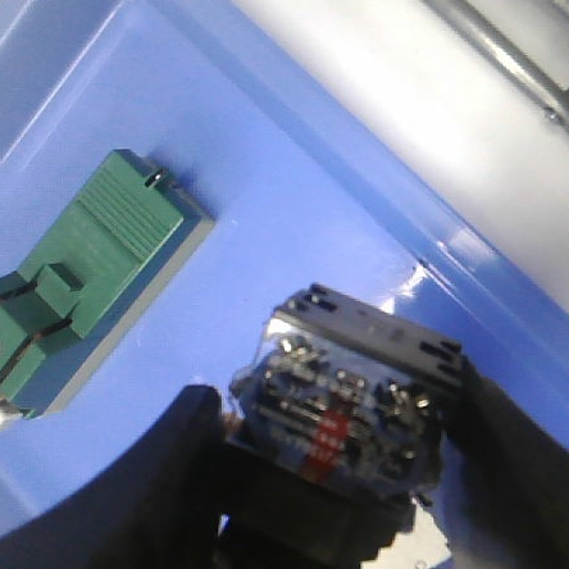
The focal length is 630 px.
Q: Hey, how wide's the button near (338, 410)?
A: 3.6 cm
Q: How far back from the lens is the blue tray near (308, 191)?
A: 26.6 cm
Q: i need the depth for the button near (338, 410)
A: 10.8 cm
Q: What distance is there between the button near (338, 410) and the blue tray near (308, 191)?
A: 17.0 cm
